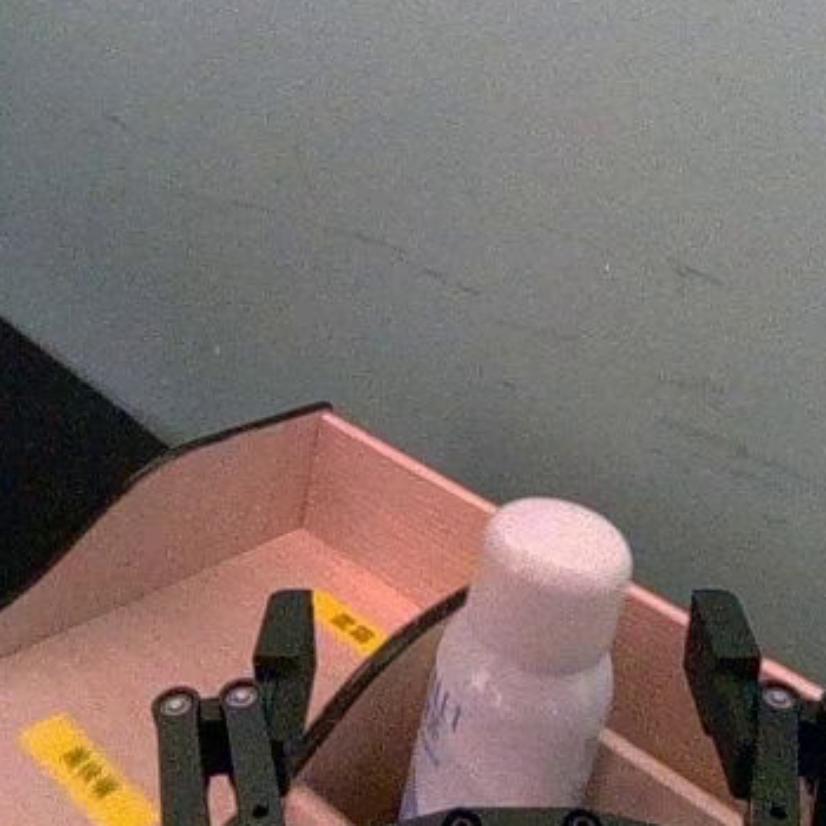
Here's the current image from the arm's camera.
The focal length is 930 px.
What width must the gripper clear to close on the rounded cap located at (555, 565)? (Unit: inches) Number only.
1.3

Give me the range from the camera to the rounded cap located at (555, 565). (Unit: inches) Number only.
8.0

